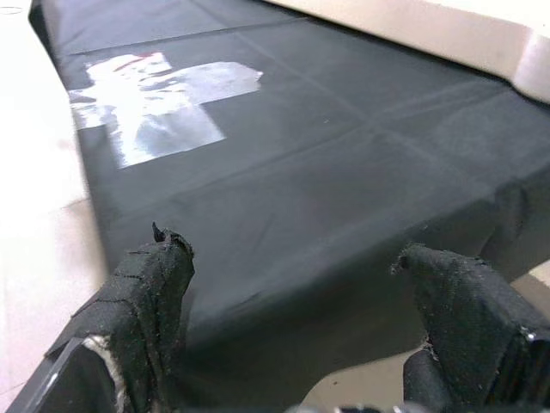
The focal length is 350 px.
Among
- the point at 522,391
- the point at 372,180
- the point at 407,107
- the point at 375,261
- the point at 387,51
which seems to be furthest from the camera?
the point at 387,51

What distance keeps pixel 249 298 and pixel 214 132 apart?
10.7 cm

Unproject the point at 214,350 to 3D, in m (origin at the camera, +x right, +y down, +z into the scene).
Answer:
(-0.021, 0.047, 0.114)

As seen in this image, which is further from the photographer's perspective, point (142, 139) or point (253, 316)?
point (142, 139)

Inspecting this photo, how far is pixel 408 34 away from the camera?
278 millimetres

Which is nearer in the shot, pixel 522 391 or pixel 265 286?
pixel 522 391

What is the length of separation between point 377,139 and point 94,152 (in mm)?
150

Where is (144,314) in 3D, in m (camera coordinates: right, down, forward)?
(-0.027, 0.022, 0.070)

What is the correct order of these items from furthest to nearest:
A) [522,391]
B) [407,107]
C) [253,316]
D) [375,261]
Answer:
[407,107] → [375,261] → [253,316] → [522,391]

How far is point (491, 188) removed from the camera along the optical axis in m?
0.166

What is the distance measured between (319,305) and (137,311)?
0.254ft

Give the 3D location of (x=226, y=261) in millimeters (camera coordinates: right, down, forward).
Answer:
(-19, 21, 129)

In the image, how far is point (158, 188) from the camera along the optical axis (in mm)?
157

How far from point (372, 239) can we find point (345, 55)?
196 mm

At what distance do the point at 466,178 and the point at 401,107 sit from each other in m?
0.071

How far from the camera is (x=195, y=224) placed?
0.142 metres

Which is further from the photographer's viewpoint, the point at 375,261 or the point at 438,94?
the point at 438,94

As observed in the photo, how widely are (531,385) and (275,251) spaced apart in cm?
8.7

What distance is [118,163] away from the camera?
0.171m

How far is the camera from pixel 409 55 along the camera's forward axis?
0.930ft

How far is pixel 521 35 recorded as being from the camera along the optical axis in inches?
8.78

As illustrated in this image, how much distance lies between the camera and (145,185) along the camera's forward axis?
0.159 meters

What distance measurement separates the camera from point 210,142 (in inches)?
7.36
